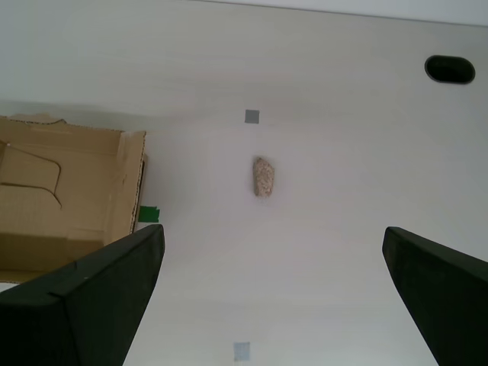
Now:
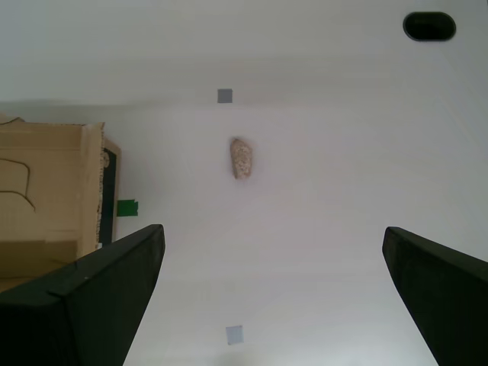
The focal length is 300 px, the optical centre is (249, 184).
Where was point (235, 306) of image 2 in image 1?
[245, 322]
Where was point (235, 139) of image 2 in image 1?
[259, 158]
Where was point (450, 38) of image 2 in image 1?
[468, 83]
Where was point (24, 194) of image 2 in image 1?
[53, 191]
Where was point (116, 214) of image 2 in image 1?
[137, 219]
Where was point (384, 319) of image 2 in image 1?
[391, 350]
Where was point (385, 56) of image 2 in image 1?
[406, 93]
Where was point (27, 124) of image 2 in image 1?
[69, 126]
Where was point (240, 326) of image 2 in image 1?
[248, 343]
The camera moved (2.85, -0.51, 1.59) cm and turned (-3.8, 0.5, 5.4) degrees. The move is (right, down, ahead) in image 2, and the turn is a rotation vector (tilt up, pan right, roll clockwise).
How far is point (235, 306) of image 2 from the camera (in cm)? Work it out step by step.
In image 1: (245, 322)
Lens distortion: small
Without the rotation = (245, 322) rotated by (3.8, -0.5, -5.4) degrees = (254, 298)
Shift in x = 254 - 235 = 19 px
Pixels from centre = 254 - 249 = 5 px
Depth = (focal length · move right - pixels from centre · move ahead) / shift = (300 · 2.85 - 5 · 1.59) / 19 = (855 - 7.95) / 19 = 847.05 / 19 = 44.6 cm
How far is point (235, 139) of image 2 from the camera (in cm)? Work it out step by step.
In image 1: (259, 158)
Lens distortion: small
Without the rotation = (259, 158) rotated by (3.8, -0.5, -5.4) degrees = (253, 137)
Shift in x = 253 - 235 = 18 px
Pixels from centre = 253 - 249 = 4 px
Depth = (focal length · move right - pixels from centre · move ahead) / shift = (300 · 2.85 - 4 · 1.59) / 18 = (855 - 6.36) / 18 = 848.64 / 18 = 47.1 cm
